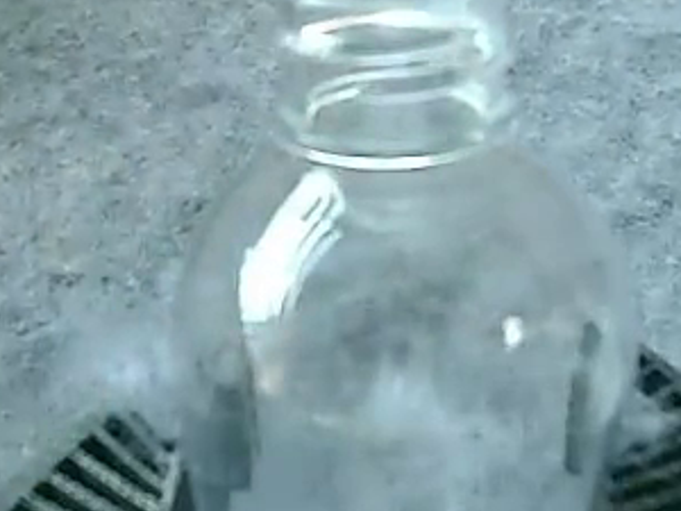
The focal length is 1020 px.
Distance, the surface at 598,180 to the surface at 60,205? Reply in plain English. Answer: 0.138 m or so.
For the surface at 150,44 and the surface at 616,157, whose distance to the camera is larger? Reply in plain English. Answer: That would be the surface at 150,44.
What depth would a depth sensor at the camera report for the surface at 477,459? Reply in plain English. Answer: 0.109 m, roughly.
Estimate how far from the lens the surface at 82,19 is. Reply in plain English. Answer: It's about 0.317 m away.
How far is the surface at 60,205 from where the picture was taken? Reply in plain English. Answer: 0.268 m.
